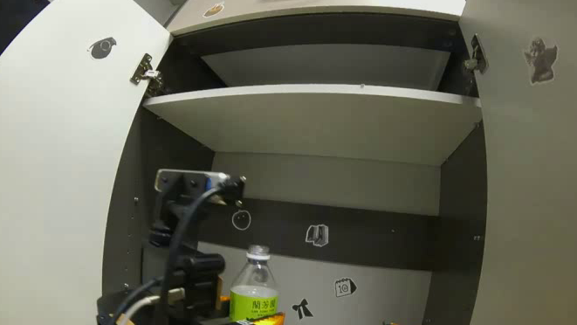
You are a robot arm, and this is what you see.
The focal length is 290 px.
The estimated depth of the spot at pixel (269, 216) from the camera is 55.8 centimeters.
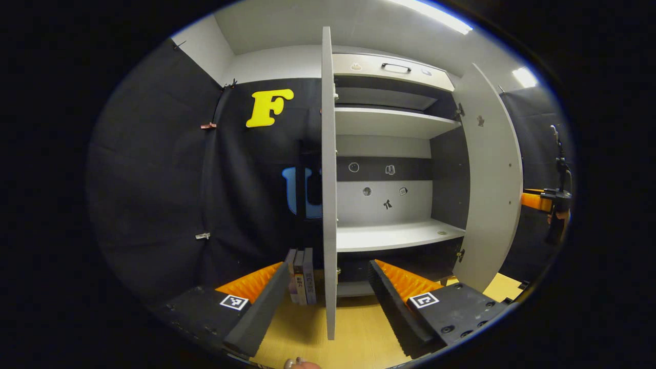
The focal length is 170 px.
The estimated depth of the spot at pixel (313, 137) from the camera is 87.6 centimeters.
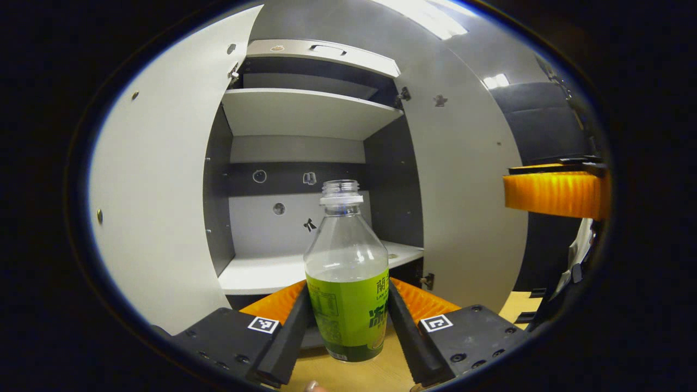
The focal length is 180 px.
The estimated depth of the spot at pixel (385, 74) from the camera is 42.1 centimeters.
